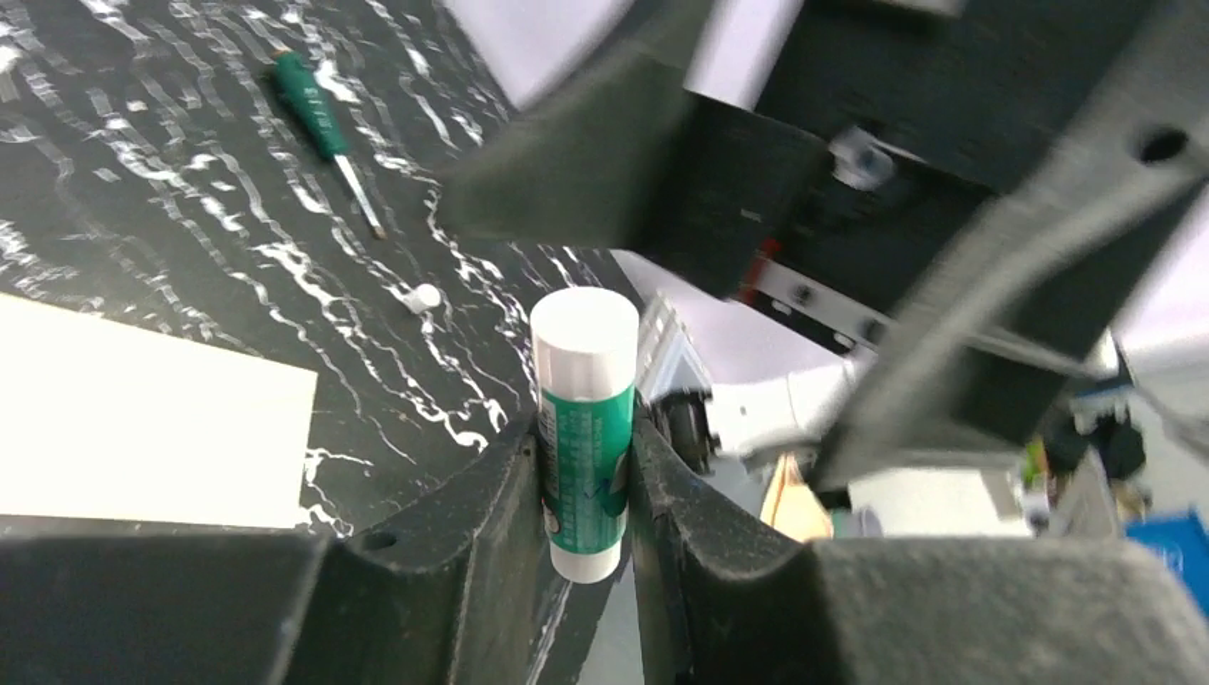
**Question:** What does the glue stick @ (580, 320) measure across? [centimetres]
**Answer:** 1.8

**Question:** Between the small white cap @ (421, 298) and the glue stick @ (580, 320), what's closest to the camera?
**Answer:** glue stick

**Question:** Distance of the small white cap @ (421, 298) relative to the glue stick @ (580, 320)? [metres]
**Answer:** 0.448

